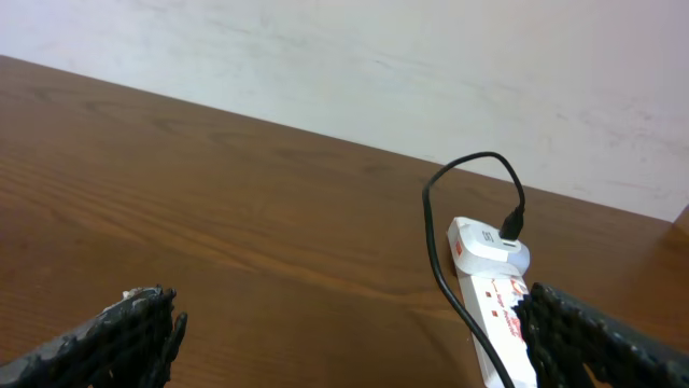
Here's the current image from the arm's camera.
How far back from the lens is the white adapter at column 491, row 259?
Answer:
Roughly 0.325 meters.
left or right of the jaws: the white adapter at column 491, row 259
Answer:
Right.
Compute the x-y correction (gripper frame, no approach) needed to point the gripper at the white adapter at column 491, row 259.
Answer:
0.139 meters right and 0.120 meters down.
